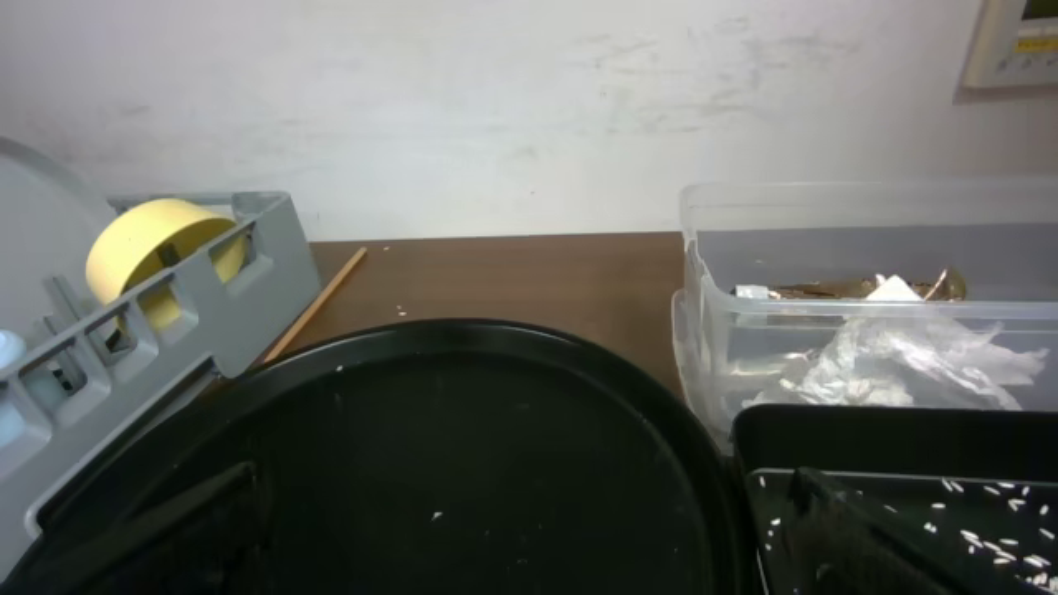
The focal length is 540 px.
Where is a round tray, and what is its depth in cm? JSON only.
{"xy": [495, 447], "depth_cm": 33.5}
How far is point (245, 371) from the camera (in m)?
0.44
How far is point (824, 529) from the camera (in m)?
0.08
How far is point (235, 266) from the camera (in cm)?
44.4
